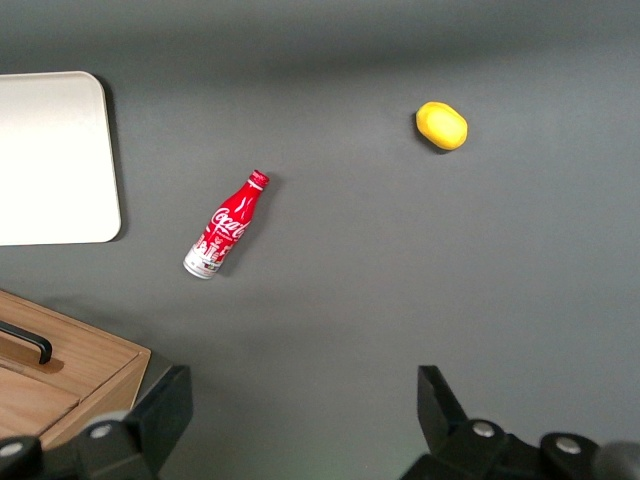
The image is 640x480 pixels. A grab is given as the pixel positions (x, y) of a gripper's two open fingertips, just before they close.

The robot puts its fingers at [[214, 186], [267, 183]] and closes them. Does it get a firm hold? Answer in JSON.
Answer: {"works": false, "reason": "slips"}

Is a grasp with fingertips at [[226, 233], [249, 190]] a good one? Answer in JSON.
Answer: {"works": false, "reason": "too_narrow"}

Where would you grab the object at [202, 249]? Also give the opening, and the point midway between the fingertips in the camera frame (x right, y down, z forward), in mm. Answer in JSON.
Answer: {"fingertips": [[212, 210], [249, 236]], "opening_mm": 72, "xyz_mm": [-150, -27, 615]}

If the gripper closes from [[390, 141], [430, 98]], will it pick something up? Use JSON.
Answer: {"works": false, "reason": "slips"}

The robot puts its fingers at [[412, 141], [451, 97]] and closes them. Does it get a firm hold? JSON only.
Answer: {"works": true}

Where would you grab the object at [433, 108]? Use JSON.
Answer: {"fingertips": [[423, 145], [456, 107]]}

